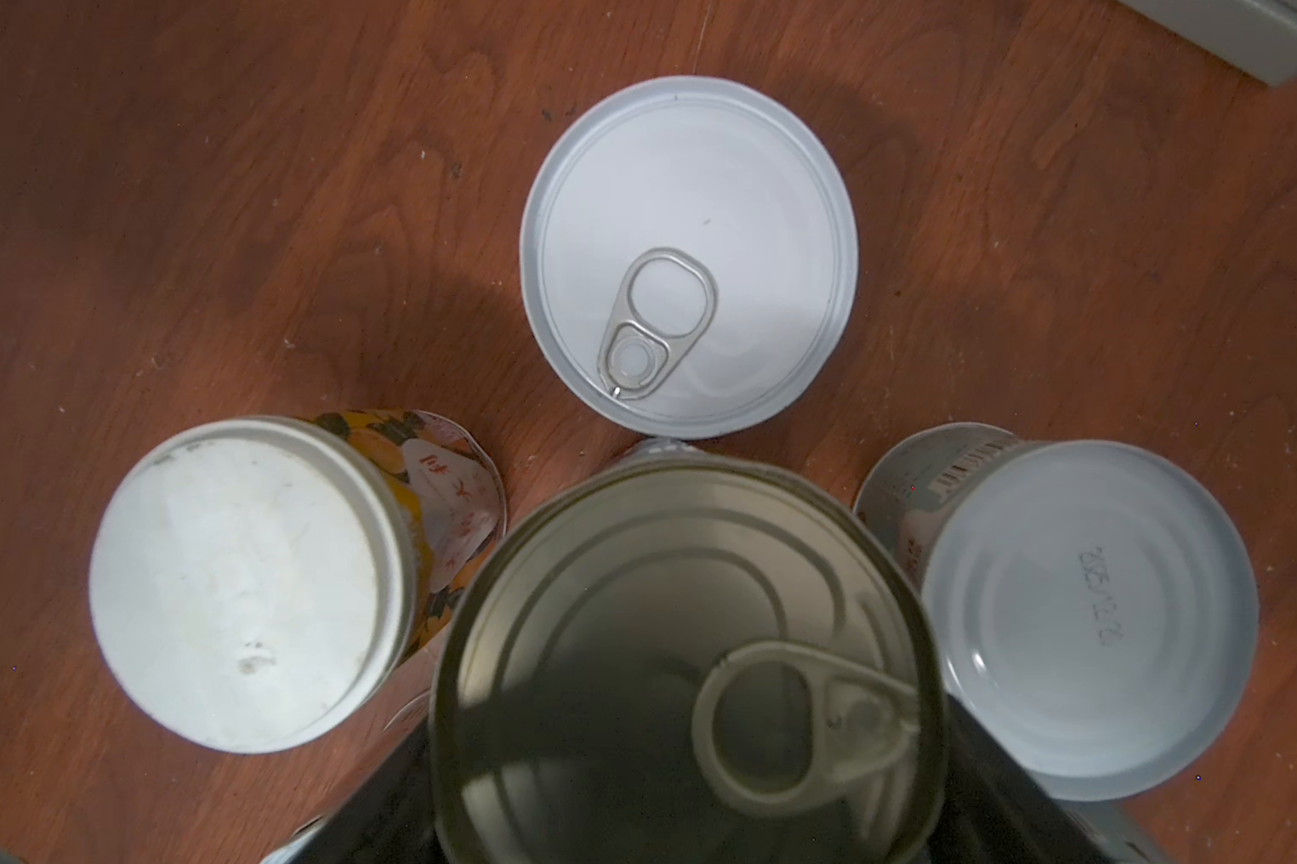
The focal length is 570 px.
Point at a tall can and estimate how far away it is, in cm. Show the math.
Pixel: (291, 542)
Opposite edges: (174, 436), (395, 665)
Span in the image = sqrt((395 - 174)^2 + (665 - 436)^2) = 318 px
Physical span: about 6.3 cm
Distance = focal length * physical span / span in the image = 570 * 6.3 / 318 = 11.3 cm
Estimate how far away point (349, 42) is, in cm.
19.0
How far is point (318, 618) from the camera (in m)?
0.118
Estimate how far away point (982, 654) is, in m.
0.129
